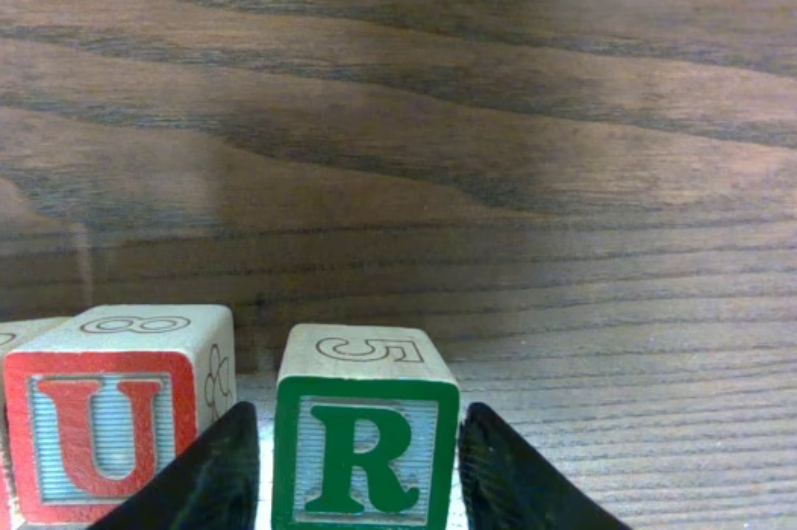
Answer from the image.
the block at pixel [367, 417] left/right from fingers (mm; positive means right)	3
